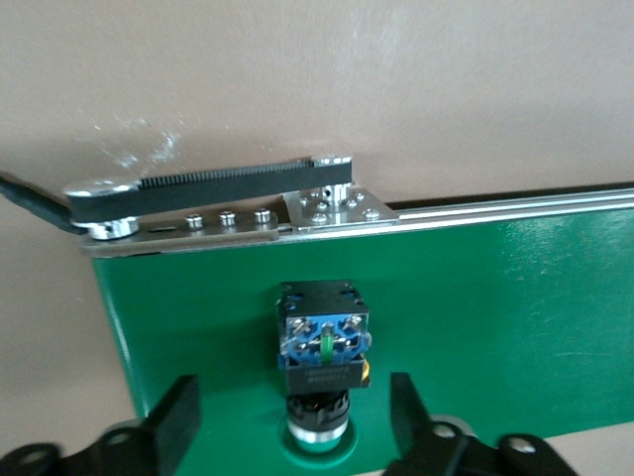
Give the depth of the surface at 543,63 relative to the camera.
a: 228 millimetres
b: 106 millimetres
a

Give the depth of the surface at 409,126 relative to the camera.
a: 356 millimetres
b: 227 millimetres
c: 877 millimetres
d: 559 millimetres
b

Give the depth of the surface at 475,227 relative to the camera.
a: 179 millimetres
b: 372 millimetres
a

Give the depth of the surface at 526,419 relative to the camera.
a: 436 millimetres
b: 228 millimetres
b

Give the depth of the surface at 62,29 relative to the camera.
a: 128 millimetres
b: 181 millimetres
b

